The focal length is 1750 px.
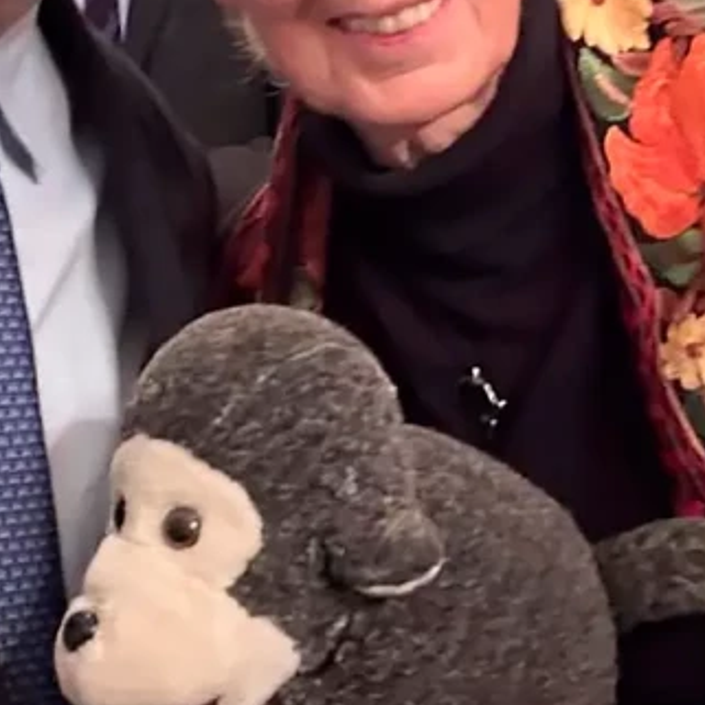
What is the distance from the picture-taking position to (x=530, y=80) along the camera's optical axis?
99 cm

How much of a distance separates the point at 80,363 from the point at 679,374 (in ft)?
1.08

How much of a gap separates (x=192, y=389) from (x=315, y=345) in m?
0.06

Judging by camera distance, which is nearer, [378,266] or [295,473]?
[295,473]

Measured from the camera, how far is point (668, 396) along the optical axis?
96 cm

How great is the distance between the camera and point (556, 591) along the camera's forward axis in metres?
0.86

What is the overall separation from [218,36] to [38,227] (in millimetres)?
879

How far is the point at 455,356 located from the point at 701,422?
146 mm

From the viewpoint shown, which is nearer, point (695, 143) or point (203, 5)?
point (695, 143)

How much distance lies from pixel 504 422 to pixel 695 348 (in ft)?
0.39

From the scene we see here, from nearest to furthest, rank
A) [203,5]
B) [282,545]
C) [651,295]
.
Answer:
1. [282,545]
2. [651,295]
3. [203,5]

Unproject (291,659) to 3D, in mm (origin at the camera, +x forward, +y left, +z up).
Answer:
(765, 27, -131)

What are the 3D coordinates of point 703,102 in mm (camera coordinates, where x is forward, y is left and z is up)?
(980, -198, 141)

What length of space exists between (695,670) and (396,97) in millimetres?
359

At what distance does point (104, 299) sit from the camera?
1013 mm

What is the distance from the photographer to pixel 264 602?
2.49ft

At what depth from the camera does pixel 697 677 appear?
3.26 feet

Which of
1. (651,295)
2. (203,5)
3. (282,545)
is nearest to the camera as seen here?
(282,545)

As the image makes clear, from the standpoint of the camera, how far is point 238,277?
107 centimetres

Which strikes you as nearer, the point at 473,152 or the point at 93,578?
the point at 93,578

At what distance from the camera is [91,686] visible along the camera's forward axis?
0.75m

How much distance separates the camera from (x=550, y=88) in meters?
1.00

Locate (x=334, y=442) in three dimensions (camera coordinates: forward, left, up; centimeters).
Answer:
(77, 1, -4)
